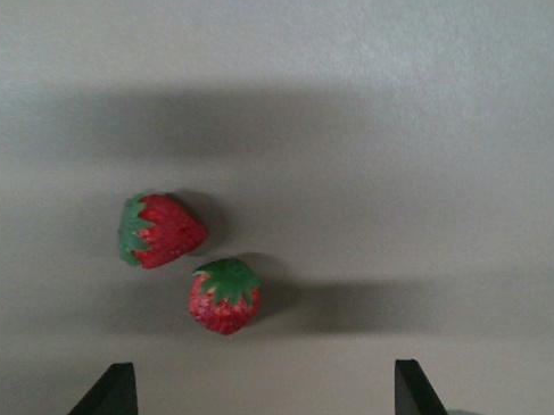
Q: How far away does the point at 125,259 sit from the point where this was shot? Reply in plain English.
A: The estimated depth of the point at 125,259 from the camera is 18.3 centimetres.
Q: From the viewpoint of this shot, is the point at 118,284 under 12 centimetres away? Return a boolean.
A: false
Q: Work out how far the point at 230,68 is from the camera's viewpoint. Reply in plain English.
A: The depth of the point at 230,68 is 18.5 centimetres.
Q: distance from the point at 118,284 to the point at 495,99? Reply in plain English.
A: The point at 495,99 lies at a distance from the point at 118,284 of about 19.0 centimetres.
